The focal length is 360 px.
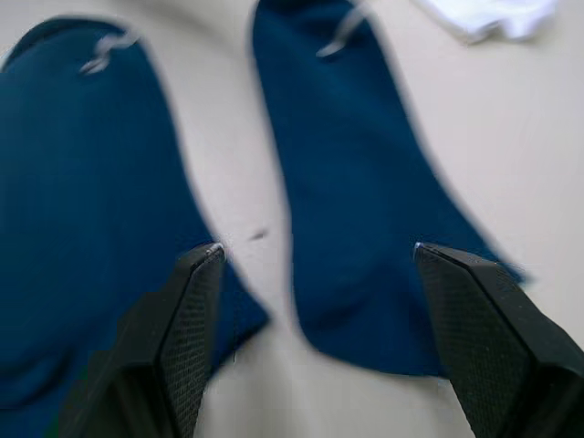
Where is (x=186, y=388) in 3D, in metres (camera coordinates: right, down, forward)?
(-0.021, 0.033, 0.070)

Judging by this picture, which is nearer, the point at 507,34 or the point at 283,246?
the point at 283,246

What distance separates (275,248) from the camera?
14.6 centimetres

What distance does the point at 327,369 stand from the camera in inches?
4.96

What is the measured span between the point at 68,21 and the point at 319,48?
135 millimetres

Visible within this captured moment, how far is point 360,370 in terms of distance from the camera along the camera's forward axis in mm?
126

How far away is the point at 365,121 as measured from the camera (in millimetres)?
184

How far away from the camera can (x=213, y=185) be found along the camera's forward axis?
15.8 cm

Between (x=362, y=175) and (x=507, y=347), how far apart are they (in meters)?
0.113

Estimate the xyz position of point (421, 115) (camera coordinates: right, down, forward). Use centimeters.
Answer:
(7.1, -5.6, 19.4)

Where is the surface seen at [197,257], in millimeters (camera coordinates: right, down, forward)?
(-23, 10, 88)

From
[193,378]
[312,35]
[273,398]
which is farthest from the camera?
[312,35]

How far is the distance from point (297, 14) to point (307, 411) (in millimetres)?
207

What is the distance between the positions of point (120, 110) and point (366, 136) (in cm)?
11.8

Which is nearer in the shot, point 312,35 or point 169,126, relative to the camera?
point 169,126

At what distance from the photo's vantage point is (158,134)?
16.2 cm

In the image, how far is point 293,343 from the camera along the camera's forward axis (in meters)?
0.129

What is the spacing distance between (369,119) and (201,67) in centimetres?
9.5

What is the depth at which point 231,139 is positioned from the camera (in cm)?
17.2

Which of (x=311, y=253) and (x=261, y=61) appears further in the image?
(x=261, y=61)

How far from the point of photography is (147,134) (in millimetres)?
161

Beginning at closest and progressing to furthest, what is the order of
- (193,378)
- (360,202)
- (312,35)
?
(193,378) → (360,202) → (312,35)

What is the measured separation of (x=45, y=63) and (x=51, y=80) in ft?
0.042
